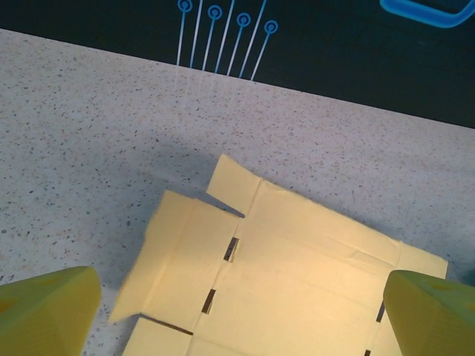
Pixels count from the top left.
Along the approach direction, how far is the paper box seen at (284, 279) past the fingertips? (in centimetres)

about 11.0 cm

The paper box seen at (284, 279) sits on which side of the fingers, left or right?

right

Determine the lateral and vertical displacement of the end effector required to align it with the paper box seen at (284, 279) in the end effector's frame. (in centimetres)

3.6 cm right, 11.4 cm down

